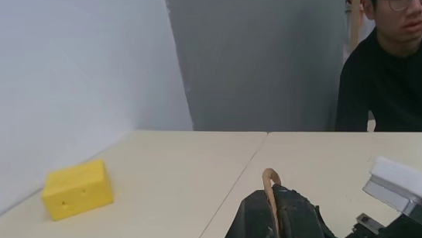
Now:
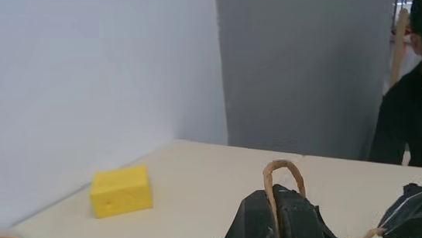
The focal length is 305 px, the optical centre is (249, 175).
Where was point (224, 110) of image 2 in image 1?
[184, 95]
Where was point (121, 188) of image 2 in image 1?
[76, 186]
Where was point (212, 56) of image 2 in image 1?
[164, 39]
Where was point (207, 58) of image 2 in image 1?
[159, 41]
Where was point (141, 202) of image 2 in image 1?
[99, 199]
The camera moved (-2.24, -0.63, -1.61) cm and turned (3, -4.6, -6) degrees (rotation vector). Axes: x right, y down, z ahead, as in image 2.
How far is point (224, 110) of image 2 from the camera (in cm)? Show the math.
Same point in image 1: (184, 95)
Lens distortion: small
With the camera's turn undone = (184, 95) rotated by (-3, 4.6, 6) degrees = (217, 108)
Shift in x = 217 - 224 = -7 px, too small to triangulate
Depth ~ 102.7 cm
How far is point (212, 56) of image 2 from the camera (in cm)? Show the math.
Same point in image 1: (164, 39)
Lens distortion: small
With the camera's turn undone = (164, 39) rotated by (-3, 4.6, 6) degrees = (205, 53)
Shift in x = 205 - 212 = -7 px, too small to triangulate
Depth ~ 92.6 cm
